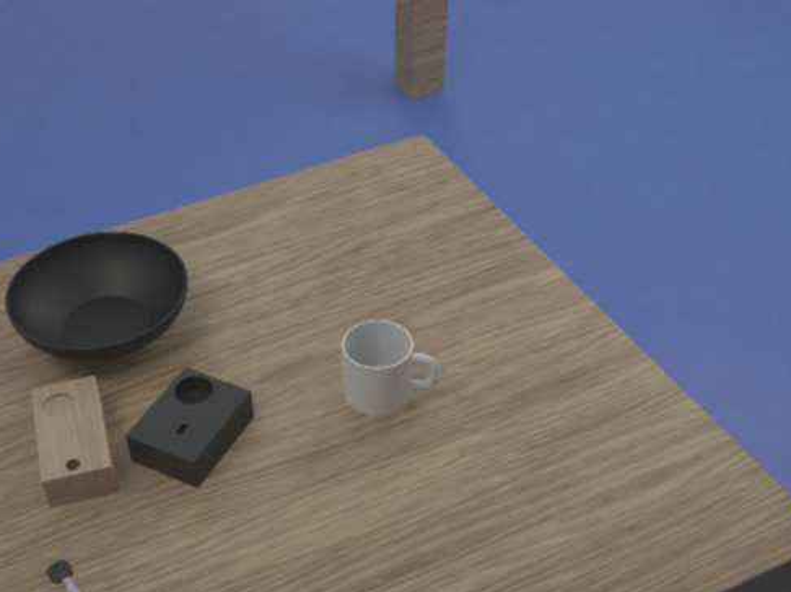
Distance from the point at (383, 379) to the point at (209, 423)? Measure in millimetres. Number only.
179
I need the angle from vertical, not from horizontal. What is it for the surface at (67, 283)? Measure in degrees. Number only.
51
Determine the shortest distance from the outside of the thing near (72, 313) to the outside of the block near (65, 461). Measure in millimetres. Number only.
21
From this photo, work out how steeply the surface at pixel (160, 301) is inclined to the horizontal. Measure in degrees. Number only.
35
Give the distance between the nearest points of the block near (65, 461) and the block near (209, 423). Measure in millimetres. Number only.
18
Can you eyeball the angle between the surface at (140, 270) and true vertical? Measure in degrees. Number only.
48
